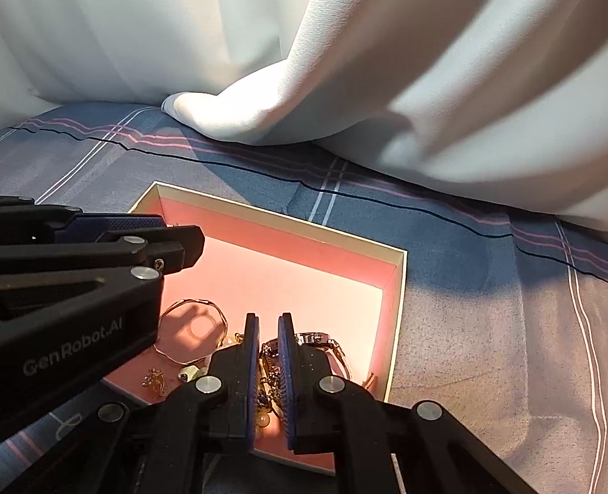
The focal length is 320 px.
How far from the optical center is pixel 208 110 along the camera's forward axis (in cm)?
26.4

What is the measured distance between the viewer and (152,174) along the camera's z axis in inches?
12.28

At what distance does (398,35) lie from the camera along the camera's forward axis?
14.9 centimetres

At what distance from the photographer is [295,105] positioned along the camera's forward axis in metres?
0.184

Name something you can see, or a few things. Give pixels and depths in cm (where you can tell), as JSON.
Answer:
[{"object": "silver watch", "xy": [320, 340]}, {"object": "blue-grey plaid bedsheet", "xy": [498, 346], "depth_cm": 20.8}]

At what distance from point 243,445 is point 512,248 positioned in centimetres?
30.8

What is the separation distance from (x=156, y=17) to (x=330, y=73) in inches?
9.58

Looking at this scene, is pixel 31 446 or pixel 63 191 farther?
pixel 63 191

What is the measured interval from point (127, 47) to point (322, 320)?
38.9 centimetres

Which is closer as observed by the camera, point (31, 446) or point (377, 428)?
point (377, 428)

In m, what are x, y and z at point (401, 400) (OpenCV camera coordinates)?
(0.067, 0.101, 0.187)

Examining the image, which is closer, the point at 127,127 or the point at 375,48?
the point at 375,48

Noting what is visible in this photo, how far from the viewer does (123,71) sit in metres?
0.341

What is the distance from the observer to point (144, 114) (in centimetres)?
39.5

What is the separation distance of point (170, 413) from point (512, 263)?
11.92 inches

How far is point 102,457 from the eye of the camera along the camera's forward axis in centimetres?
4.6

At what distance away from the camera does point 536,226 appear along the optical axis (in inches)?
12.10

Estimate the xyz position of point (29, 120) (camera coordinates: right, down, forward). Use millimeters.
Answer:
(-529, -251, 411)
